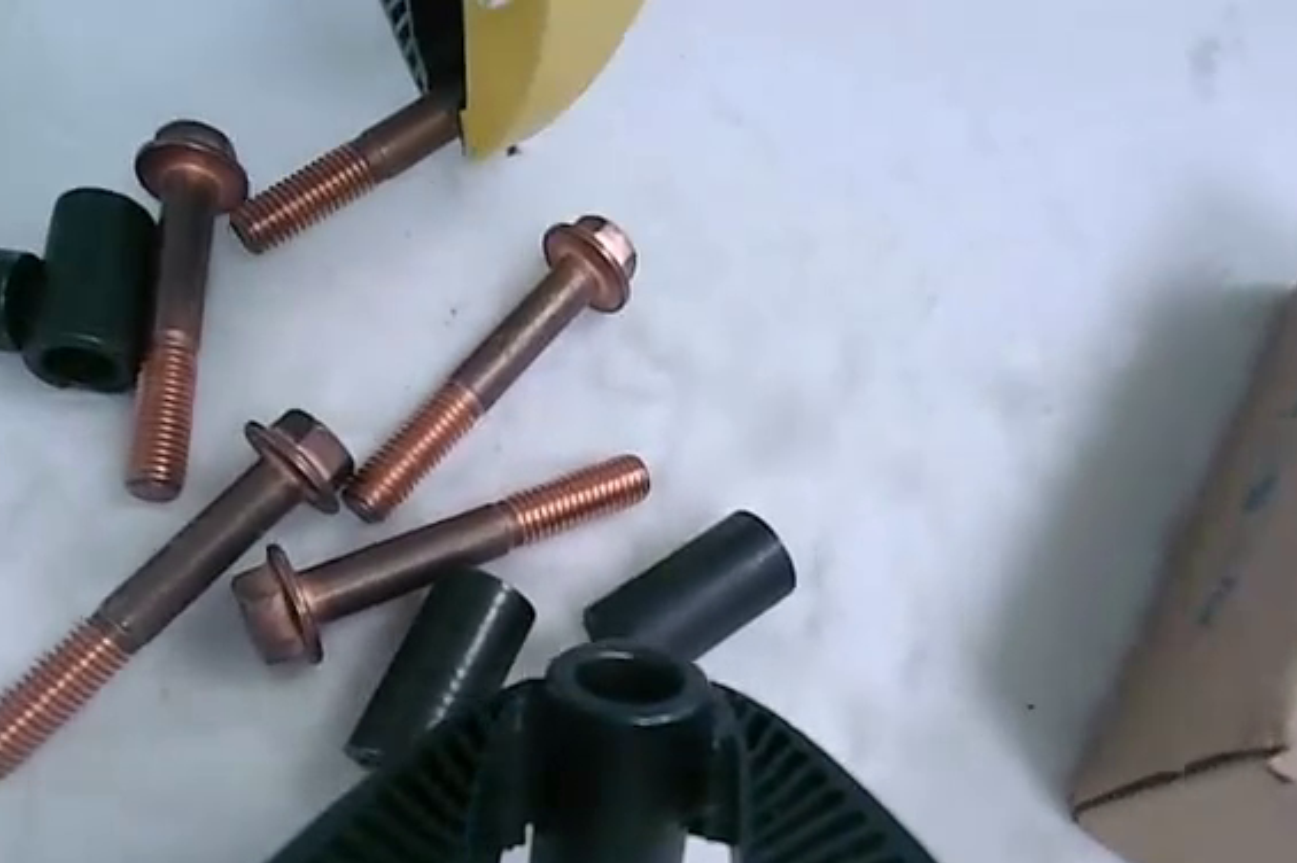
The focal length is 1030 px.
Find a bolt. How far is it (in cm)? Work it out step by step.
Pixel: (299, 469)
Endpoints: (6, 775), (325, 429)
Size in pixels = sqrt((325 - 6)**2 + (775 - 429)**2) = 471 px
Physical size ~ 7.2 cm
Depth = focal length * physical size / size in pixels = 1030 * 7.2 / 471 = 15.7 cm
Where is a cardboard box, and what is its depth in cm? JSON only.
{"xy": [1222, 779], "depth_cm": 14.7}
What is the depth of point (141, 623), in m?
0.167
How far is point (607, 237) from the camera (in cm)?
20.1
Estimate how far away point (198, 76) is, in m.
0.222
